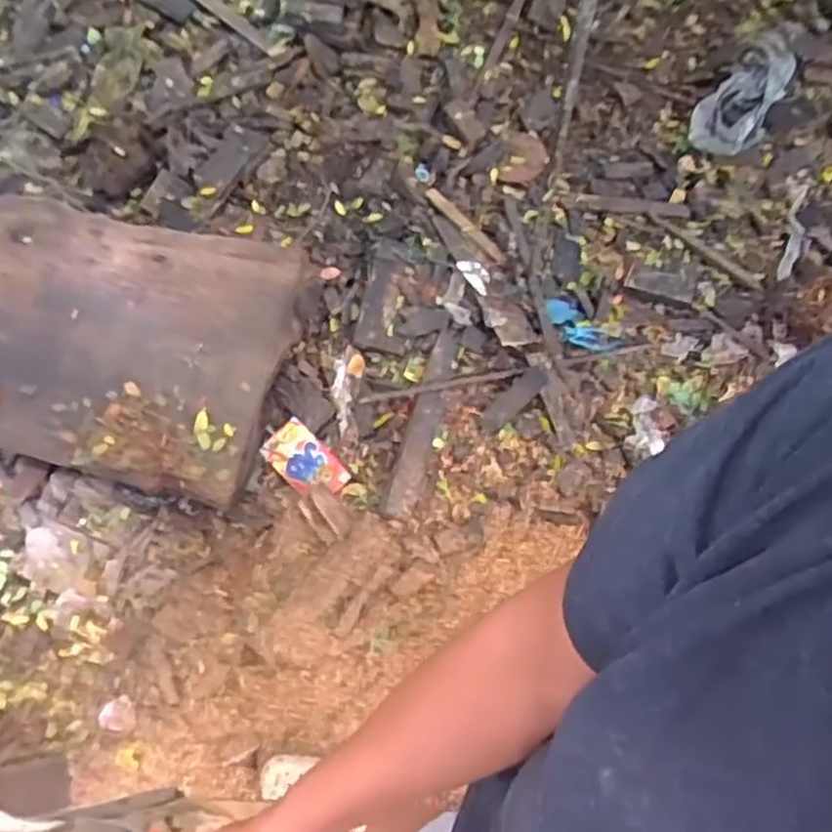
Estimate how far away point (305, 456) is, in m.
1.43
